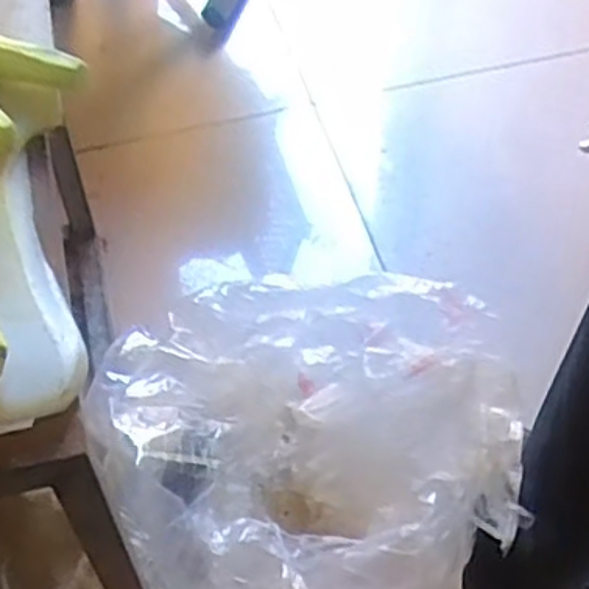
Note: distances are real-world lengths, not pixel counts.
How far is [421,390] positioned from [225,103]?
878mm

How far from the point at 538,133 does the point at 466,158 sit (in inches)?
4.42

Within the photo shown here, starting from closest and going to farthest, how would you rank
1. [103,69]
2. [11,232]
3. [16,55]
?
[11,232]
[16,55]
[103,69]

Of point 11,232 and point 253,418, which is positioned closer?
point 11,232

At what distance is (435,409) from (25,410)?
0.424 metres

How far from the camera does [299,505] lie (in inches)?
37.10

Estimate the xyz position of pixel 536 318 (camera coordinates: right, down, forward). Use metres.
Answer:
(0.328, 0.036, 1.229)

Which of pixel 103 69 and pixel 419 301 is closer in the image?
pixel 419 301

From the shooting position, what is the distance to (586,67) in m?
1.381

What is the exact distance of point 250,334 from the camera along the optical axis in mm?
871

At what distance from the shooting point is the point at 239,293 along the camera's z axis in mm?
863

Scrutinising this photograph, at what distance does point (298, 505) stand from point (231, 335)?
0.681ft

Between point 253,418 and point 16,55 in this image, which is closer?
point 16,55

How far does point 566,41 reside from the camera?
1.726 metres

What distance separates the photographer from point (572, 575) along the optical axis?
73.2cm

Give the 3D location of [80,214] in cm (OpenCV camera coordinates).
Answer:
(-27.8, -10.2, 114.9)

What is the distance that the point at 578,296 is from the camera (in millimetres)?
1244

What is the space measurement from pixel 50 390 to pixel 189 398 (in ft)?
1.002

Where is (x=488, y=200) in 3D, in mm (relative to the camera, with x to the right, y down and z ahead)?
(266, -126, 1263)

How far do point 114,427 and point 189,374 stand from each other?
8.8 centimetres

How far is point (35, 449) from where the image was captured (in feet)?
1.744

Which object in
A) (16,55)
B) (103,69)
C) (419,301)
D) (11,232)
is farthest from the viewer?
(103,69)

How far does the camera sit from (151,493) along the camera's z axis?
80.7 centimetres
